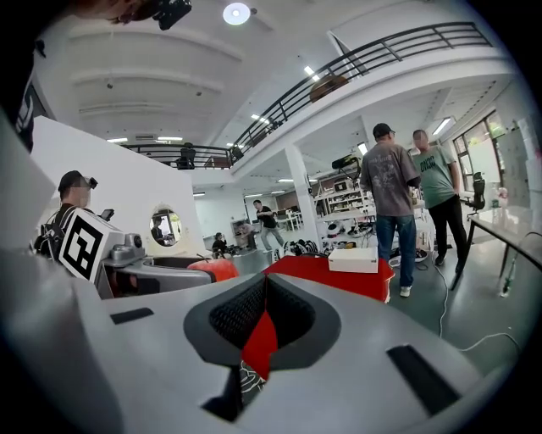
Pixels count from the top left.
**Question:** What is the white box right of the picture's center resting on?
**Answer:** A red-covered surface.

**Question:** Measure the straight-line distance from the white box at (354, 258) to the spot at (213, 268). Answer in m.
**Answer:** roughly 0.62 m

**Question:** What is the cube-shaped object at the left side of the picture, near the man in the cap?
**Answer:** It is a white block with a black-and-white square marker pattern on it.

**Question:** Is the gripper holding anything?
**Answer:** No, nothing is clearly held.

